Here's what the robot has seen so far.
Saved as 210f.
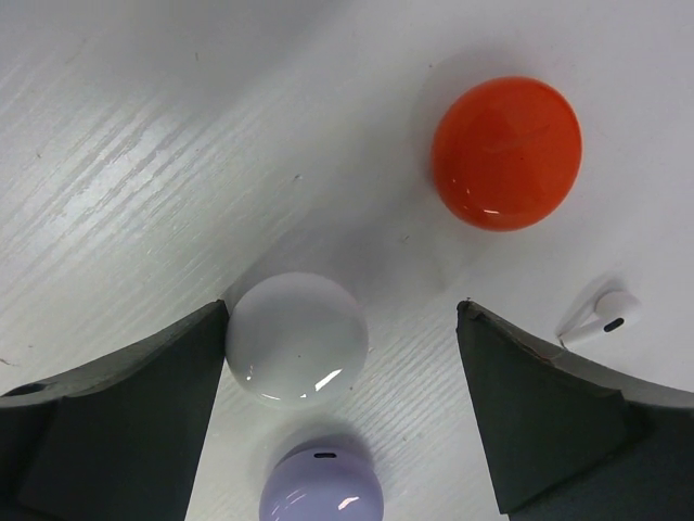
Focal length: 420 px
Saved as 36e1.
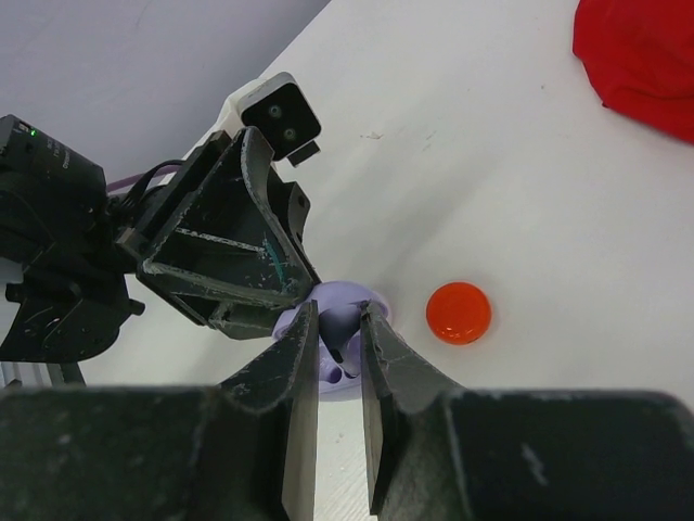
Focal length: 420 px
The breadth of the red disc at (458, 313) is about 1.9 in.
